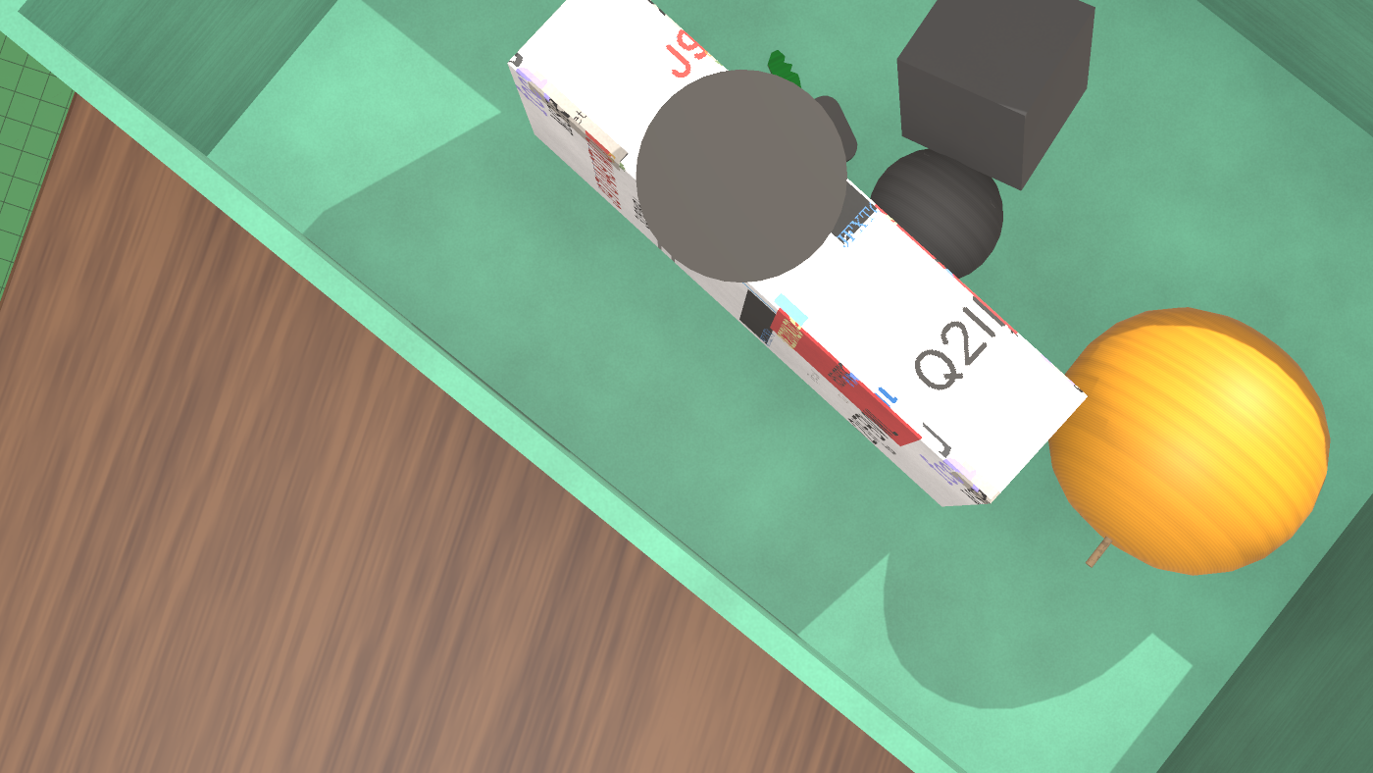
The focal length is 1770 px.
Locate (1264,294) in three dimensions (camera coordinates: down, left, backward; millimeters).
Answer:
(-30, -190, -582)

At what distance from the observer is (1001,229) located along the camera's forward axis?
583 mm

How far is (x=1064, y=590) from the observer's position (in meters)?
0.574

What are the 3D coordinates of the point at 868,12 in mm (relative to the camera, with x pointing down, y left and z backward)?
(-125, -61, -589)

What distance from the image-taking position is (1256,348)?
51.0 centimetres

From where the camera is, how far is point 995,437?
485 mm

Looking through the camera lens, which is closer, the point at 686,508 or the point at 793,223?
the point at 793,223

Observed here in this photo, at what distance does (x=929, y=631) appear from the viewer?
0.573 meters

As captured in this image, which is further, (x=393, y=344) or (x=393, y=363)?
(x=393, y=363)

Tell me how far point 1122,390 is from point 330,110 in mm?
272

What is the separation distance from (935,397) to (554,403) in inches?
5.72

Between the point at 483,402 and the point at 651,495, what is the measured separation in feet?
0.564

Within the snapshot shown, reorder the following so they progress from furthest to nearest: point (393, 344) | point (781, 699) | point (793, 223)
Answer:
point (781, 699)
point (793, 223)
point (393, 344)

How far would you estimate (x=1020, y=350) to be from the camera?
0.487 m

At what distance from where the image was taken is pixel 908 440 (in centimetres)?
50.6

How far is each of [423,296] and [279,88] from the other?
3.34 inches

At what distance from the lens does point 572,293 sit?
581 millimetres
